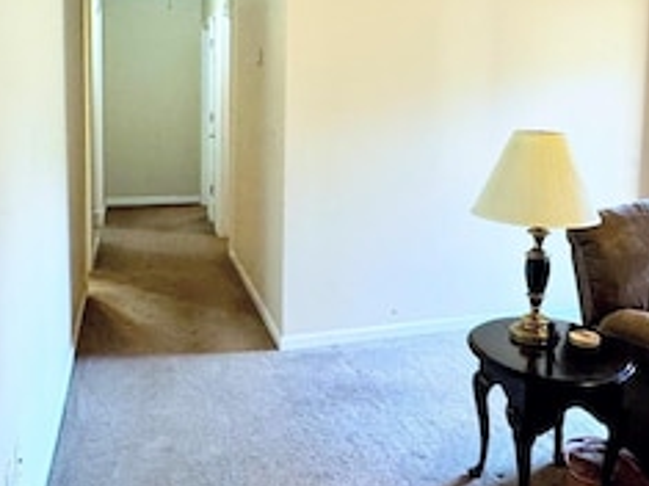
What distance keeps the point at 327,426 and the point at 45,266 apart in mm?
1265

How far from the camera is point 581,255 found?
276 centimetres

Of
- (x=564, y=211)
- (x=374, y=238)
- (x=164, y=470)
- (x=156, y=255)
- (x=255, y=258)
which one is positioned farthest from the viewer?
(x=156, y=255)

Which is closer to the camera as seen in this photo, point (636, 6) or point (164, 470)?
point (164, 470)

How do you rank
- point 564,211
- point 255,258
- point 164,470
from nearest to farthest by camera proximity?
point 564,211, point 164,470, point 255,258

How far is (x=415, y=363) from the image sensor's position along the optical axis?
3.84 m

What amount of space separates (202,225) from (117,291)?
2.20 meters

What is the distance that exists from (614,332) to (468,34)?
2086 millimetres

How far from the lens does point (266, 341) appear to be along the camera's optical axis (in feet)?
13.8

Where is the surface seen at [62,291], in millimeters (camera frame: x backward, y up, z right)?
(-3399, -183, -1079)

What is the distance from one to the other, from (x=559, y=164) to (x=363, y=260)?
1921 millimetres

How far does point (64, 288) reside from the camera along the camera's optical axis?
11.5 ft

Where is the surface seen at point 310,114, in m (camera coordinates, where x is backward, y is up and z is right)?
(-3.82, 0.68, -0.05)

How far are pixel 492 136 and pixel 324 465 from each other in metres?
2.15

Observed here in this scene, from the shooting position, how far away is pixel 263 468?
290 centimetres

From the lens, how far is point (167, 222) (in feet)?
24.5

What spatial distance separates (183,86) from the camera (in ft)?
27.2

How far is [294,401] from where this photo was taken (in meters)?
3.44

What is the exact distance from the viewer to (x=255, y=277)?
192 inches

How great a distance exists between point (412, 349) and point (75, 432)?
65.8 inches

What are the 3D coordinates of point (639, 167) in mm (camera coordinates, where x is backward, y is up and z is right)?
(-4542, 495, 2079)

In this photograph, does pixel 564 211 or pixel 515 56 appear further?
pixel 515 56

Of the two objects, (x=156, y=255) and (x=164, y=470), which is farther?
(x=156, y=255)
